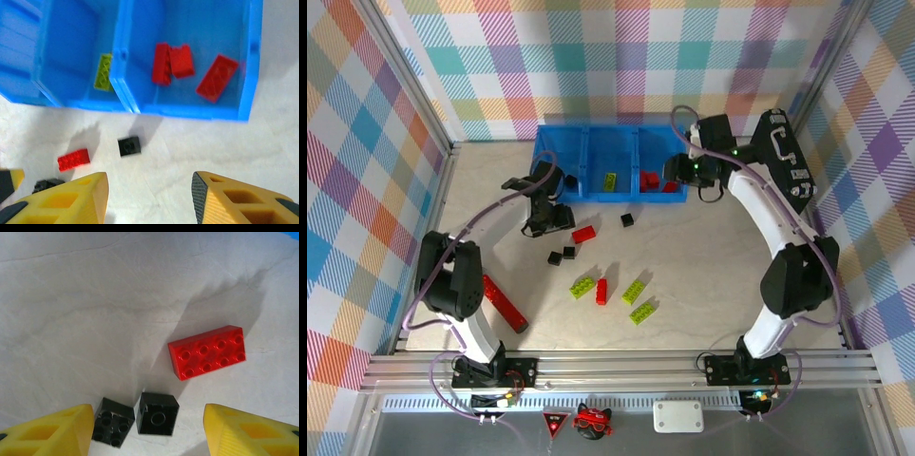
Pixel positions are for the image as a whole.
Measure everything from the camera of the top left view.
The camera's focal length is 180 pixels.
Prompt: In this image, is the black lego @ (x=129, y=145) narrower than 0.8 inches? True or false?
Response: false

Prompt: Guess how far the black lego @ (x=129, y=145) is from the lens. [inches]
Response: ~12.2 inches

